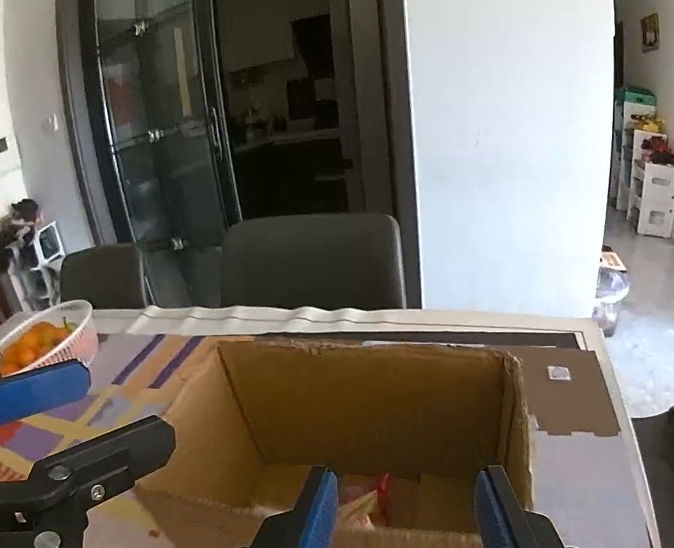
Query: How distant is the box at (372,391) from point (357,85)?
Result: 138.7 cm
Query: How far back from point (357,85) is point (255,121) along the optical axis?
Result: 222.0 cm
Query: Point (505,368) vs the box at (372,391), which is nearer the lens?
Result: point (505,368)
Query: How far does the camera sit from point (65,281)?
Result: 98.2 cm
